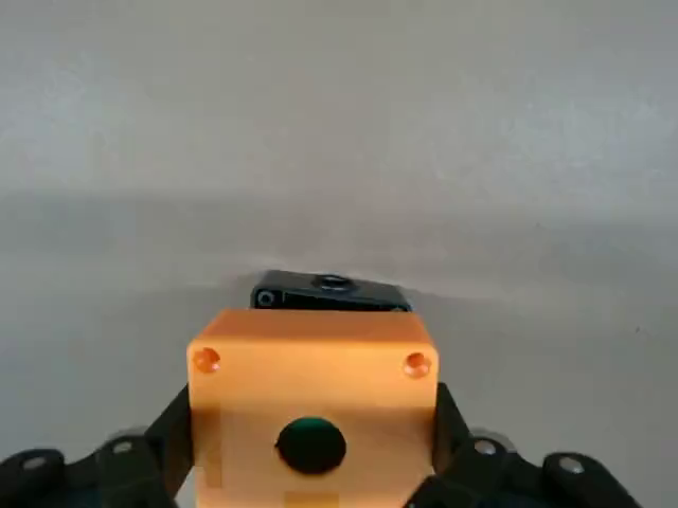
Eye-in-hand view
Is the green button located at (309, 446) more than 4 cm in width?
no
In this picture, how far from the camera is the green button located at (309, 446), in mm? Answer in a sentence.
Along the camera's viewing axis, the green button located at (309, 446) is 131 mm out.
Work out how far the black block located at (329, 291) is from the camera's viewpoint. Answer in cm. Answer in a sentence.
Relative to the camera, the black block located at (329, 291) sits at a depth of 18.4 cm.
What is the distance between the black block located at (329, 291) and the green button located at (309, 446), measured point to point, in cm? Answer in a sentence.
The straight-line distance between the black block located at (329, 291) and the green button located at (309, 446) is 7.0 cm.
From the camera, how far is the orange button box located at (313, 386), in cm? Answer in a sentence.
Relative to the camera, the orange button box located at (313, 386) sits at a depth of 12.5 cm.
